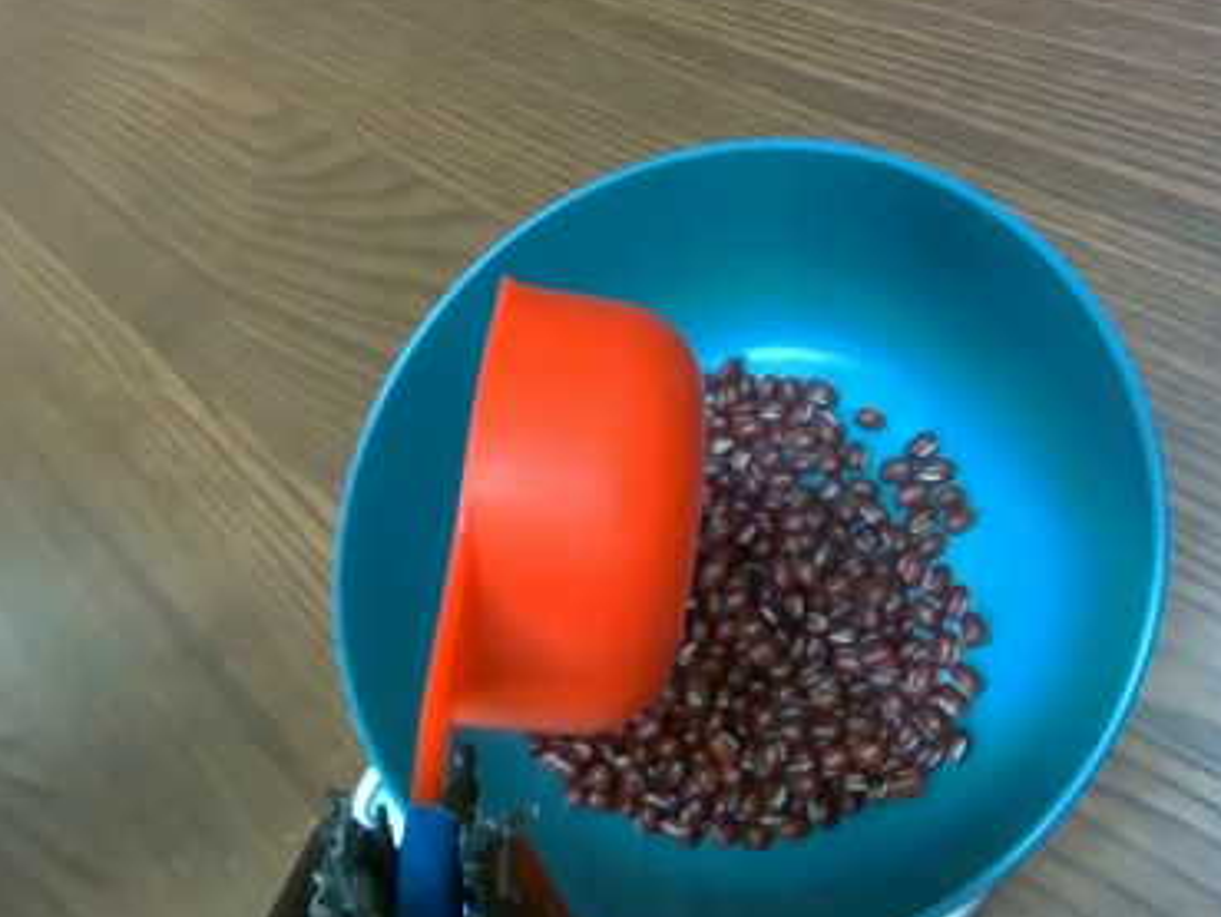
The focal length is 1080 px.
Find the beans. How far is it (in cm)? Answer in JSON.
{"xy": [828, 627], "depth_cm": 24.5}
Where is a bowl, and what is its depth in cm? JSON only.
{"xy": [1063, 329], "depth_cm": 19.3}
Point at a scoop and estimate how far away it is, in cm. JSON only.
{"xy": [570, 528], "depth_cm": 12.9}
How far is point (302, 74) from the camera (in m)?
0.478
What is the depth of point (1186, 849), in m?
0.237
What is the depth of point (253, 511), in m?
0.416
